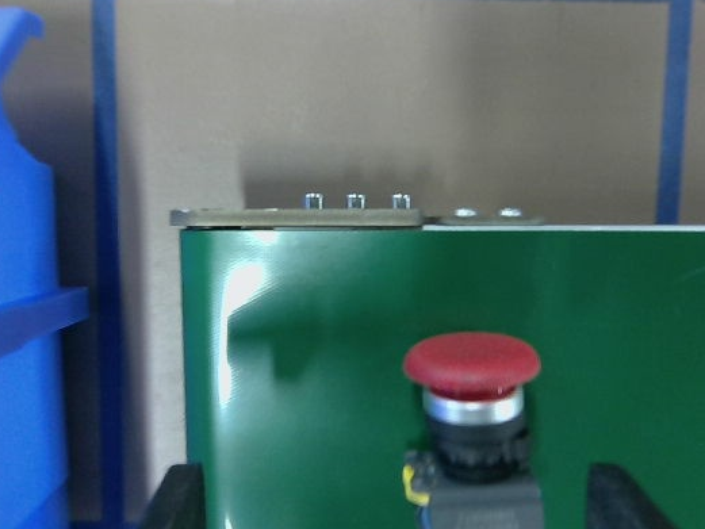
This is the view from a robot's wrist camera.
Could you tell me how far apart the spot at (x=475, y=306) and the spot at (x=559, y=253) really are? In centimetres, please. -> 3.2 cm
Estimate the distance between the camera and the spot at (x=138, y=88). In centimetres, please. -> 26.3 cm
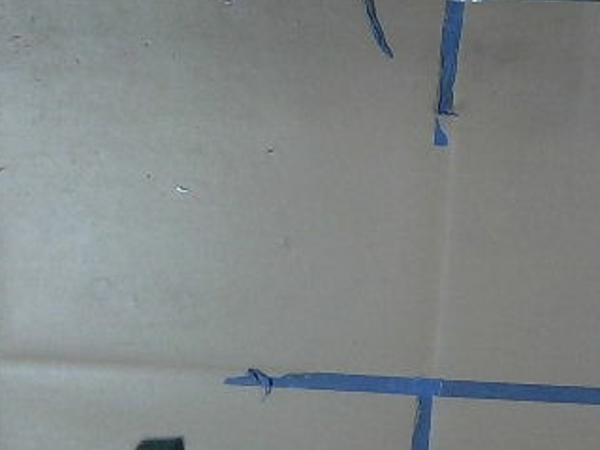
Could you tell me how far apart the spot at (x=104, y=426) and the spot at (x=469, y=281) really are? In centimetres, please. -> 22.3 cm
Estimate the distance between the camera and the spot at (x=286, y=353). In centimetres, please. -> 50.3 cm
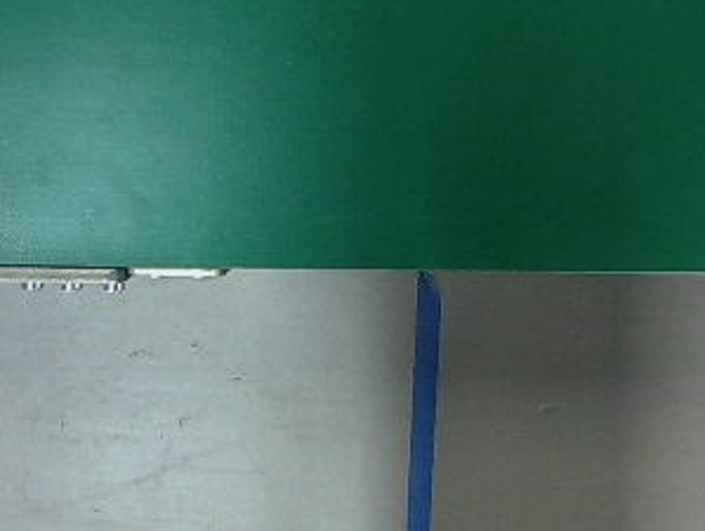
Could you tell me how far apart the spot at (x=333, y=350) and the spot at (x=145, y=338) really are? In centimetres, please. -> 7.8 cm
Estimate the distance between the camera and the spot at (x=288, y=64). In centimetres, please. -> 36.9 cm
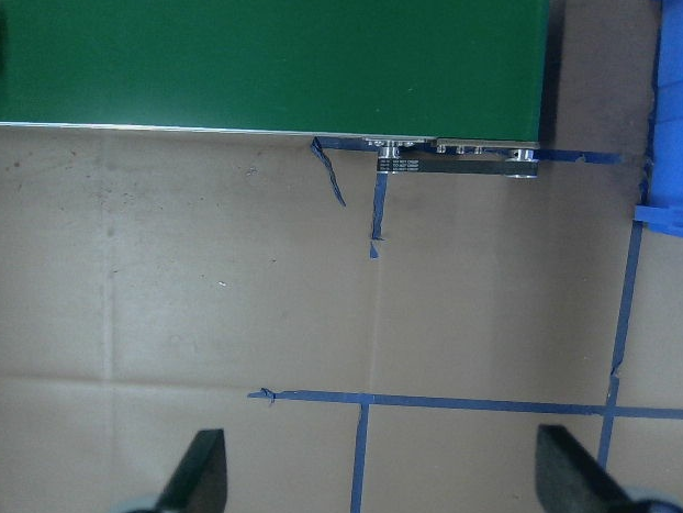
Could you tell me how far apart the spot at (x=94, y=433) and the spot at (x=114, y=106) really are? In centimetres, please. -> 31.7 cm
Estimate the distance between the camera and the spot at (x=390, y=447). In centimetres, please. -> 50.1 cm
